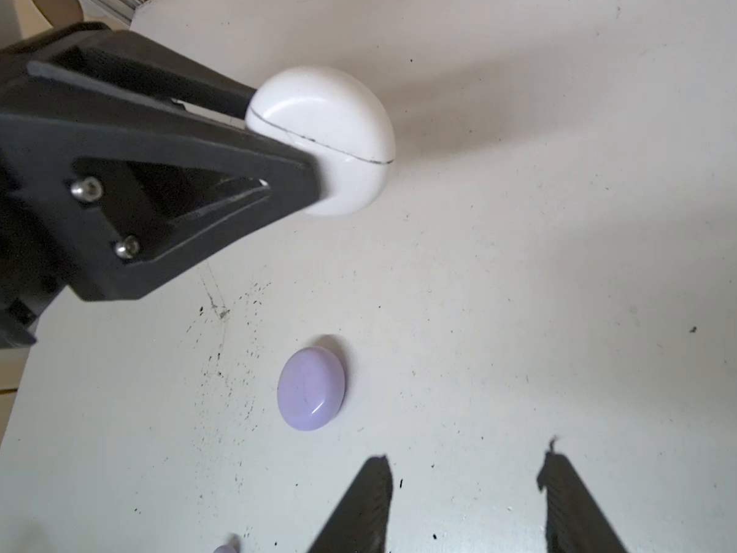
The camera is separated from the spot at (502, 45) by 10.5 inches.
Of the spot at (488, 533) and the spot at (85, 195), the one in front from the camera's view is the spot at (85, 195).
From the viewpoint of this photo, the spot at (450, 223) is 10.4 inches away.
